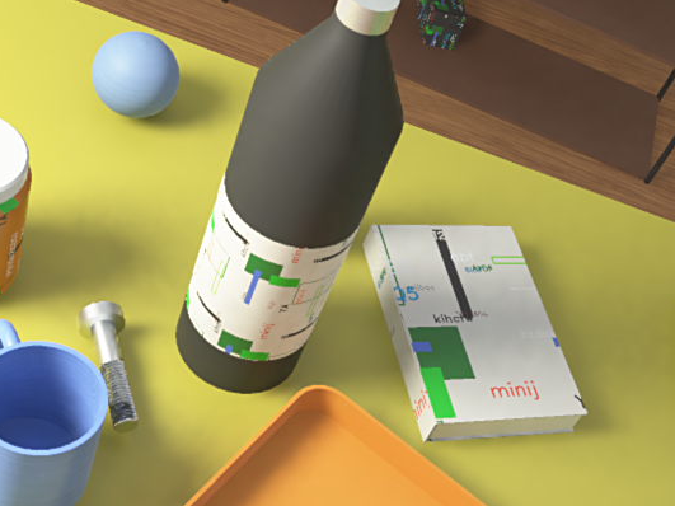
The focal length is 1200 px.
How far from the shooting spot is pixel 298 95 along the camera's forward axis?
0.639m

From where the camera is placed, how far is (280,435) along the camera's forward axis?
2.619ft

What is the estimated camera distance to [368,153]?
2.142 ft

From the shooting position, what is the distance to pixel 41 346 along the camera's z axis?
0.699 meters

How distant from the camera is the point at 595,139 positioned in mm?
2157

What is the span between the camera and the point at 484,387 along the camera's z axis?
33.33 inches

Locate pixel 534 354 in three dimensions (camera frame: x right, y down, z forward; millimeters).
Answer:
(146, 75, 880)

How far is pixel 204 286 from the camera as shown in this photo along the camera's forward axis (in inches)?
30.09

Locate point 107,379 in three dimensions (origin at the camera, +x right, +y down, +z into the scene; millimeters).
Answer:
(-146, 80, 769)

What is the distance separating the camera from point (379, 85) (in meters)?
0.641

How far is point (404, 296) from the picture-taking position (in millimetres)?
880

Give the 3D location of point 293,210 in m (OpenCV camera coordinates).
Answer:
(-0.025, -0.024, 0.679)

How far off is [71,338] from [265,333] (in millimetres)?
137
